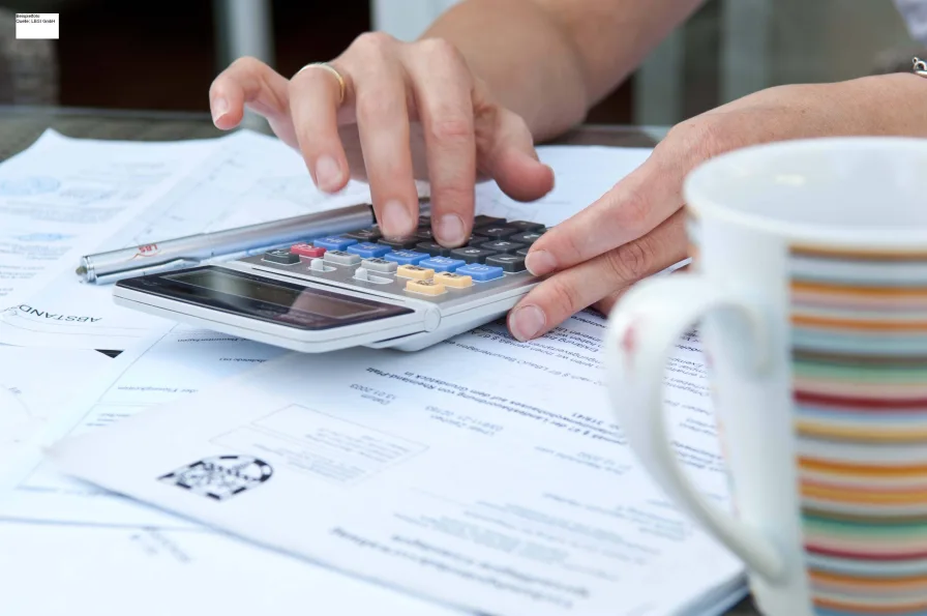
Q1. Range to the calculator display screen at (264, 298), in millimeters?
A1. roughly 496mm

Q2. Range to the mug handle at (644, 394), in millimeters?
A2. roughly 337mm

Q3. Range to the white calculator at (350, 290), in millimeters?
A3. roughly 510mm

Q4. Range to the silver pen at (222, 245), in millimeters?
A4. roughly 589mm

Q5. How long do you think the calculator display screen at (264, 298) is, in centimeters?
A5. roughly 9.3cm

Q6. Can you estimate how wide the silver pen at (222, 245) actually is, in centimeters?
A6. roughly 1.0cm

